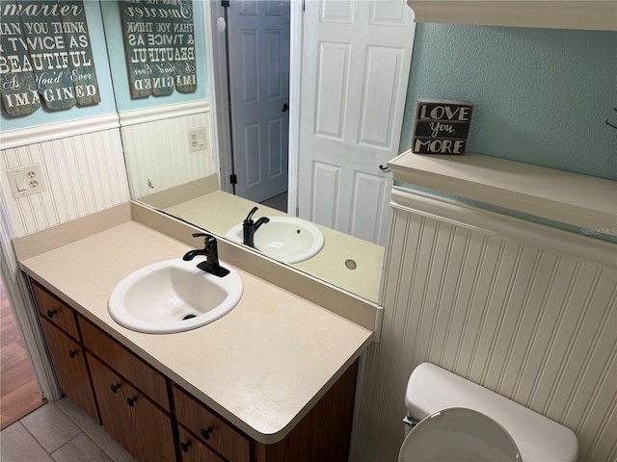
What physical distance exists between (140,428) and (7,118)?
115cm

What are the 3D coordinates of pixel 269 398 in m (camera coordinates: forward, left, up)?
(1.10, 0.10, -0.42)

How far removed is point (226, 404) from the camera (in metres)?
1.08

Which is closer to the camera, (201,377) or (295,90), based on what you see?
(201,377)

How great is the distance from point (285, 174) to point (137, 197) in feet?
2.64

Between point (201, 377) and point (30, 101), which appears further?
point (30, 101)

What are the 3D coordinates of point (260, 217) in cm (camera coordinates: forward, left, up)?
(164, 18, 5)

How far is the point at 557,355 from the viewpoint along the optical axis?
104 centimetres

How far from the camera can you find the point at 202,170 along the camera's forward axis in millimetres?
1821

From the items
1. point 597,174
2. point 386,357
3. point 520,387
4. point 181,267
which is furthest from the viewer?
point 181,267

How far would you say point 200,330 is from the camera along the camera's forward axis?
1316 millimetres

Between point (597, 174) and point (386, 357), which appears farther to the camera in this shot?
point (386, 357)

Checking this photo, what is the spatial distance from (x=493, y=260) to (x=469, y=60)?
0.46 m

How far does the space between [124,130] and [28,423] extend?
133 centimetres

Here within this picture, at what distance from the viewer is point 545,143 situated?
3.13ft

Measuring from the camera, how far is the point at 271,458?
3.66ft

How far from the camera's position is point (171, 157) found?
1.89 meters

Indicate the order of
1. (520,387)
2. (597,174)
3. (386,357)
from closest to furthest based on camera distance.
(597,174) → (520,387) → (386,357)

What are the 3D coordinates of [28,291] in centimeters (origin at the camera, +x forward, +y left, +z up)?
(172, 110, -24)

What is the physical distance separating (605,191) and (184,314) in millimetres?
1335

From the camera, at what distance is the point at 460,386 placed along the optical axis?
118 cm

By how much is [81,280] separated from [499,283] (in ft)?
4.45

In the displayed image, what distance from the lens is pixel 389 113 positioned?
117 centimetres
